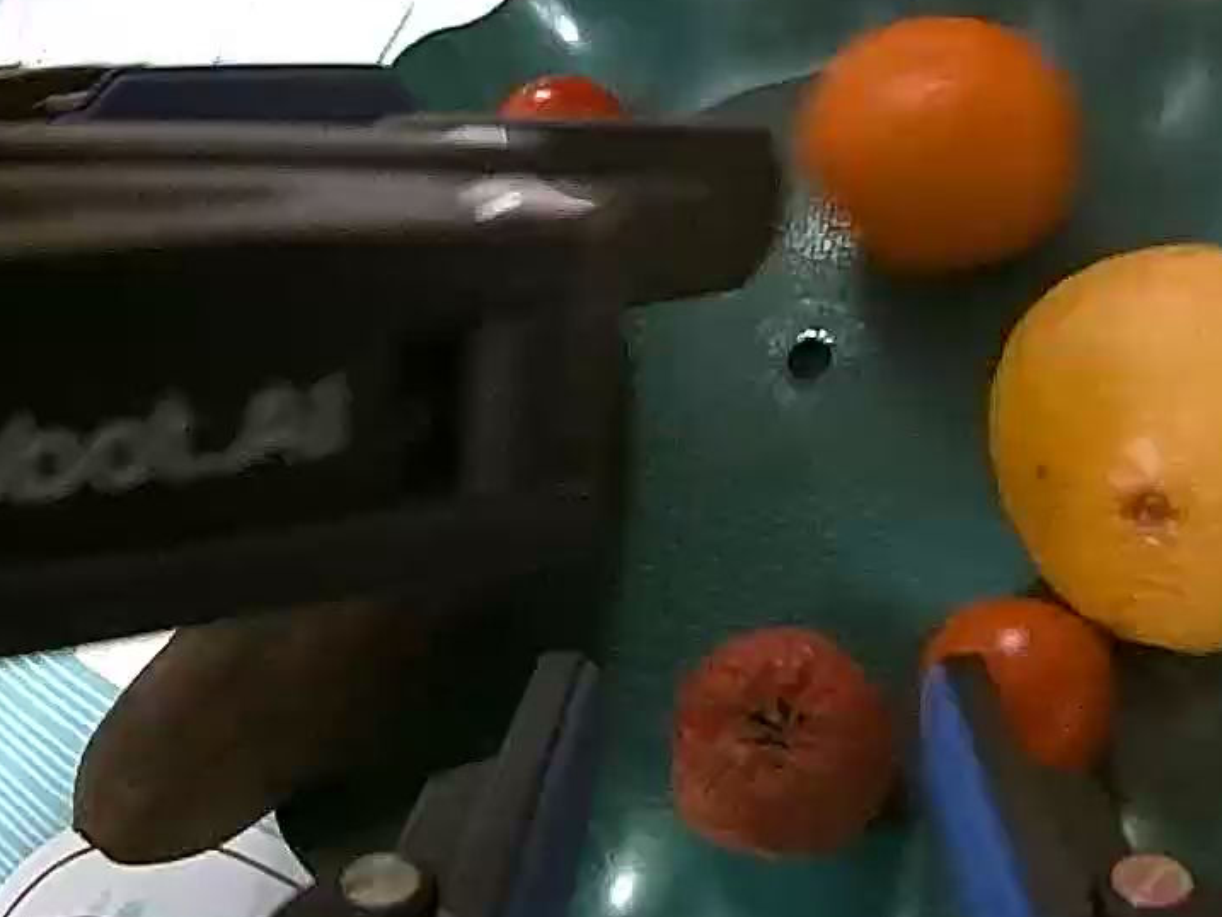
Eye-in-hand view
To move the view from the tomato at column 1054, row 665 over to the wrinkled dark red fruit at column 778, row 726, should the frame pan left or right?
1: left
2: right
1: left
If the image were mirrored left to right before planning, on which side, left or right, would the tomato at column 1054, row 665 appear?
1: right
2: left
2: left
